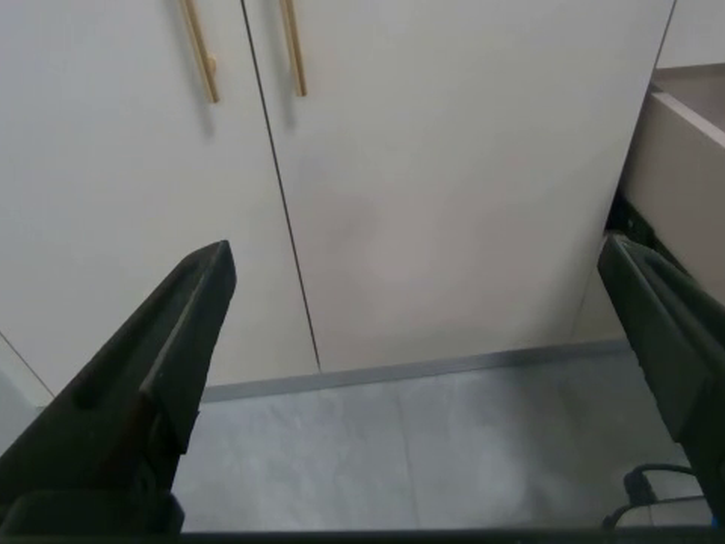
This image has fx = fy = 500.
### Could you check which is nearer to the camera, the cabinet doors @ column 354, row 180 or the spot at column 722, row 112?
The closer one is the cabinet doors @ column 354, row 180.

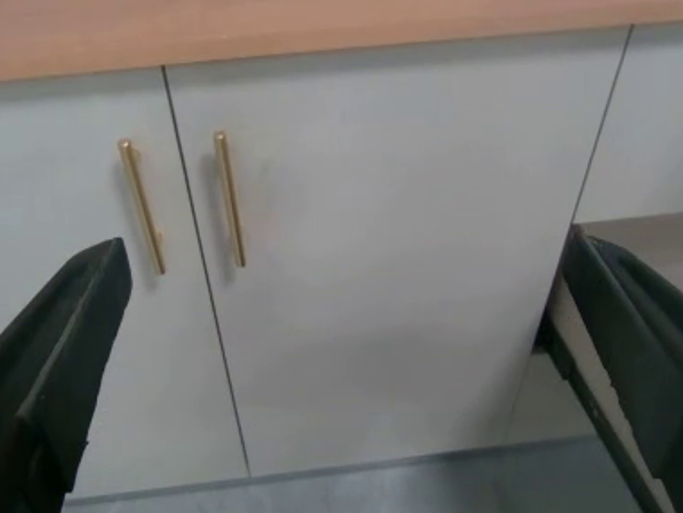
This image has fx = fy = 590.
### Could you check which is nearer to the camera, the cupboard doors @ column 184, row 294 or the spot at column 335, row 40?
The closer one is the spot at column 335, row 40.

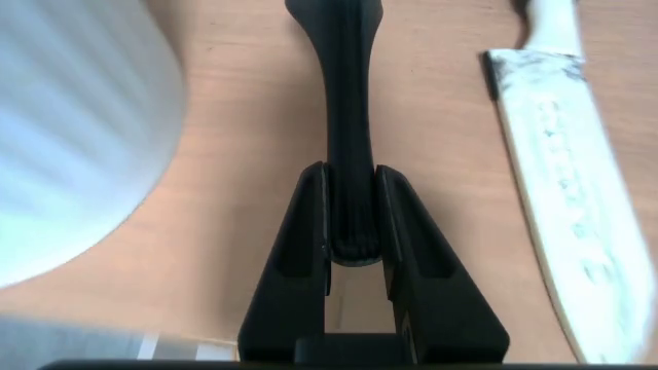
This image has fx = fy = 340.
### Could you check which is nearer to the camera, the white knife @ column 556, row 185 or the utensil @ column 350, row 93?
The closer one is the utensil.

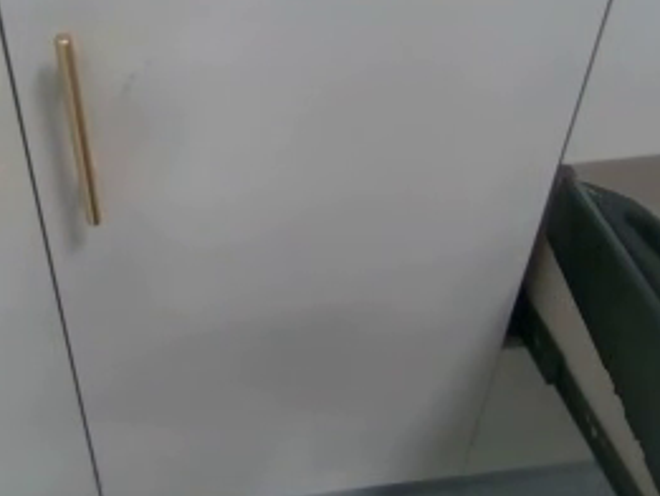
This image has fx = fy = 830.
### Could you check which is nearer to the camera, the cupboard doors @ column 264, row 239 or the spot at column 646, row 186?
The closer one is the cupboard doors @ column 264, row 239.

